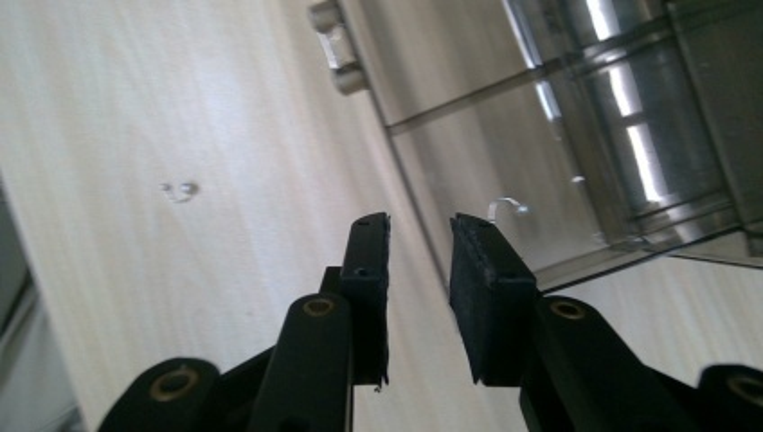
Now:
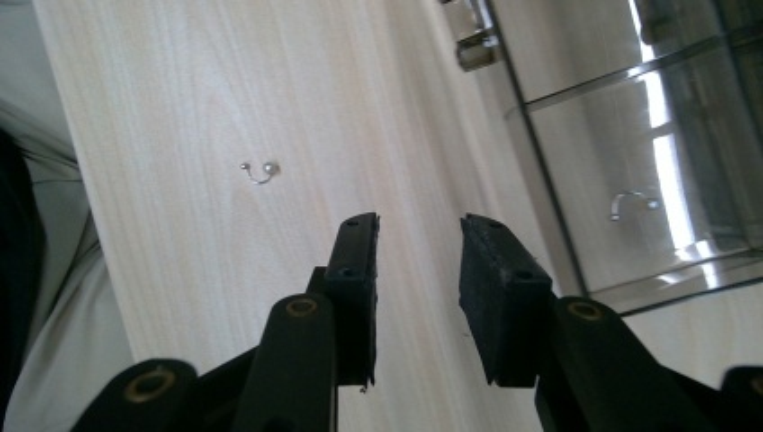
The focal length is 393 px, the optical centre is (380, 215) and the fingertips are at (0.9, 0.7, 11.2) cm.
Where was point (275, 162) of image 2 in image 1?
[192, 182]
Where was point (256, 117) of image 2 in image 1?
[172, 141]
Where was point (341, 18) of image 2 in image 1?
[247, 44]
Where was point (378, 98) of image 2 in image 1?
[286, 117]
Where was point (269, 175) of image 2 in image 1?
[187, 194]
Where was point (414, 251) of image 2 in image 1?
[328, 258]
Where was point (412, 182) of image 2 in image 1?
[322, 195]
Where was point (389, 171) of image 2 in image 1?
[300, 185]
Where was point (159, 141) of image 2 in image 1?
[82, 167]
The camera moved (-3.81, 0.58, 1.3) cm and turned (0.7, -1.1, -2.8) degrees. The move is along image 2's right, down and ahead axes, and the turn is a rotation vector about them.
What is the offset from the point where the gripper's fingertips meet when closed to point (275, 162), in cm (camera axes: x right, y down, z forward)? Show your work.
In image 1: (192, 182)
Lens distortion: small
Corrected for the turn = (192, 182) rotated by (-0.7, 1.1, 2.8) degrees = (203, 178)
Disparity in x = 203 − 275 = -72 px
Pixels from centre = 203 − 380 = -177 px
Depth = (focal length × move right − pixels from centre × move ahead) ÷ disparity = (393 × (-3.81) − (-177) × 1.3) ÷ (-72) = (-1497.33 − (-230.1)) ÷ (-72) = -1267.23 ÷ (-72) = 17.6 cm
Right of the camera = (x − centre x) × depth ÷ focal length = (275 − 380) × 17.6 ÷ 393 = -4.7 cm
Down from the camera = (y − centre y) × depth ÷ focal length = (162 − 215) × 17.6 ÷ 393 = -2.4 cm
From the fingertips = (right, down, depth) − fingertips = (-4.7, -2.4, 17.6) − (0.9, 0.7, 11.2) = (-5.6, -3.1, 6.4) cm
Between the fingers? no
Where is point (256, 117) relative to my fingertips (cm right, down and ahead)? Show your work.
In image 1: (172, 141)
Lens distortion: small
Corrected for the turn = (172, 141) rotated by (-0.7, 1.1, 2.8) degrees = (186, 137)
Disparity in x = 186 − 256 = -70 px
Pixels from centre = 186 − 380 = -194 px
Depth = (focal length × move right − pixels from centre × move ahead) ÷ disparity = (393 × (-3.81) − (-194) × 1.3) ÷ (-70) = (-1497.33 − (-252.2)) ÷ (-70) = -1245.13 ÷ (-70) = 17.8 cm
Right of the camera = (x − centre x) × depth ÷ focal length = (256 − 380) × 17.8 ÷ 393 = -5.6 cm
Down from the camera = (y − centre y) × depth ÷ focal length = (117 − 215) × 17.8 ÷ 393 = -4.4 cm
From the fingertips = (right, down, depth) − fingertips = (-5.6, -4.4, 17.8) − (0.9, 0.7, 11.2) = (-6.5, -5.1, 6.6) cm
Between the fingers? no
